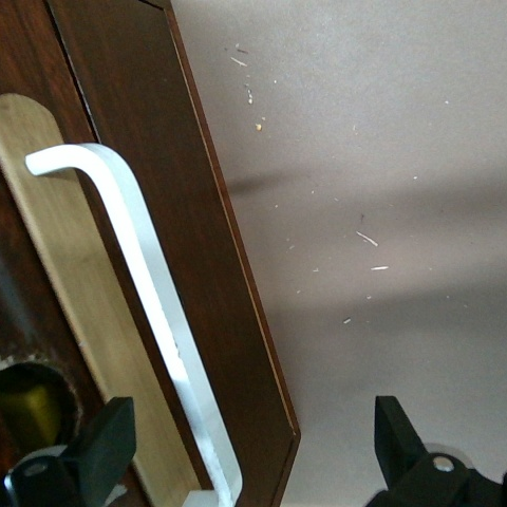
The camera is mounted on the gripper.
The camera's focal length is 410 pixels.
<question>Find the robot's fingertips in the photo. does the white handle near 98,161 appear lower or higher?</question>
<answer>The white handle near 98,161 is higher in the photo.</answer>
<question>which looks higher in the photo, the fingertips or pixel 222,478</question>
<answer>The fingertips are higher in the photo.</answer>
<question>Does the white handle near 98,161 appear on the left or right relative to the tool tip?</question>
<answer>Left, judging by the image.</answer>
